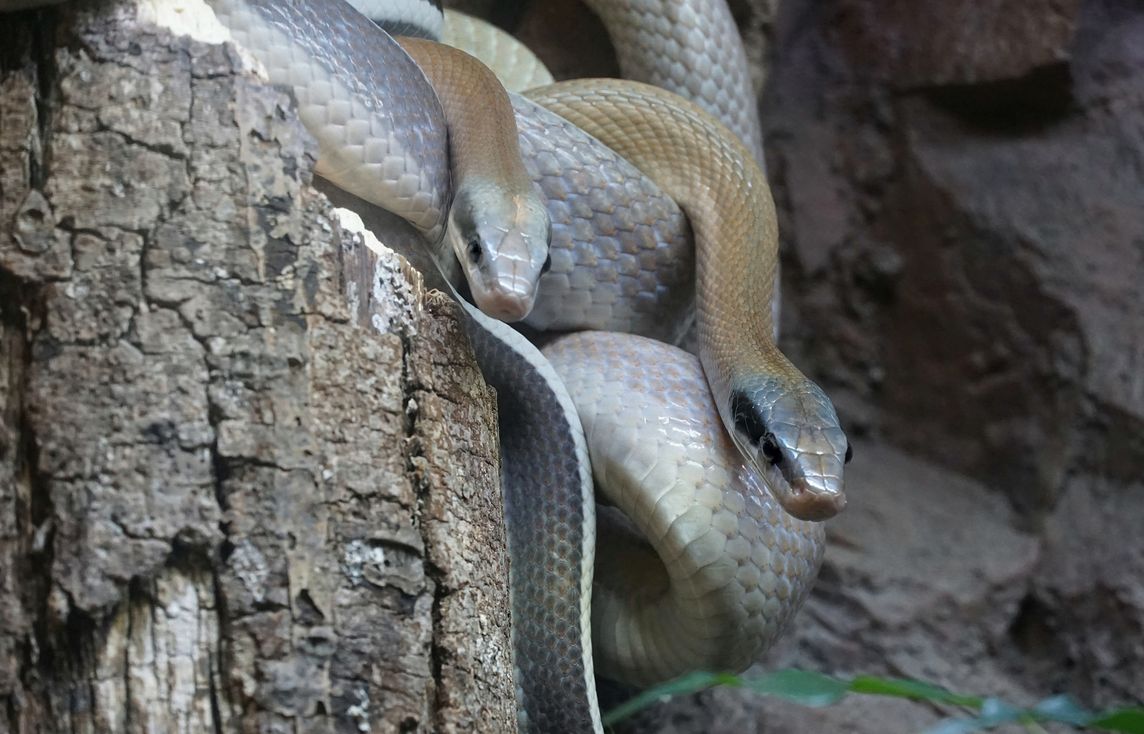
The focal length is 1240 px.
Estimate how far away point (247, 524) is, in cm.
28.5
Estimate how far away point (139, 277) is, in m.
0.289
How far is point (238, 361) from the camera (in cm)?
29.0
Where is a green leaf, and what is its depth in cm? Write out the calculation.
Pixel: (668, 692)
Endpoints: (601, 717), (737, 676)
Span in pixels = √((737 − 601)² + (717 − 676)²) = 142 px
Real span ≈ 3.0 cm
Distance from the camera = focal length × real span / span in pixels = 1240 × 3.0 / 142 = 26.2 cm
